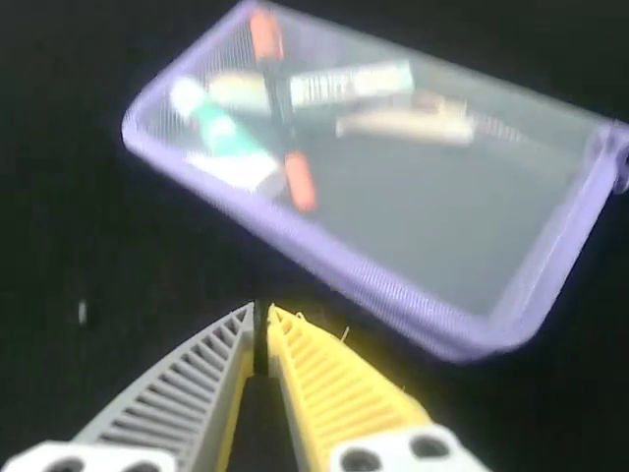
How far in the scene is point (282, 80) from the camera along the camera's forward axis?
272 mm

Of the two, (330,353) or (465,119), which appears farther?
(465,119)

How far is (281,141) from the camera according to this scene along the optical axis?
24.8 centimetres

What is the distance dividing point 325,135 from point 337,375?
17.3cm

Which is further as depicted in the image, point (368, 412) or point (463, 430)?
point (463, 430)

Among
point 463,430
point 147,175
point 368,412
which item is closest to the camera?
point 368,412

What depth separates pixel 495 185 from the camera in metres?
0.225

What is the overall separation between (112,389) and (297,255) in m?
0.096

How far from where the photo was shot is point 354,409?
0.286 feet

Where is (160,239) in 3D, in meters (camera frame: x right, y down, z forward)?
(-0.071, 0.004, 0.221)

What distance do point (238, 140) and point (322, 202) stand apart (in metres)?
0.063

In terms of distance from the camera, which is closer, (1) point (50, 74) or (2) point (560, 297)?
(2) point (560, 297)

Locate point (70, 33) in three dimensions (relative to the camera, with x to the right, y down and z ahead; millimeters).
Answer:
(-161, -135, 308)

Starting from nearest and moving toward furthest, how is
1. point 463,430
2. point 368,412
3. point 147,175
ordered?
point 368,412 < point 463,430 < point 147,175

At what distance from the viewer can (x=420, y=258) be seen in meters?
0.208

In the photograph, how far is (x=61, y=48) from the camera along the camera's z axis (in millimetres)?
301

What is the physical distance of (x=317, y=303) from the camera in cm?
20.0

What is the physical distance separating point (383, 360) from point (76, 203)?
175 millimetres

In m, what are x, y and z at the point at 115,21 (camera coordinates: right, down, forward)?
(-0.131, -0.146, 0.312)

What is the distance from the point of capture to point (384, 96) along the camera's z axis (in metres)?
0.259

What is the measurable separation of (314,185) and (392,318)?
0.265 ft

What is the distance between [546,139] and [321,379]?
20.4 centimetres

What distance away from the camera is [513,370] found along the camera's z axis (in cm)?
18.1
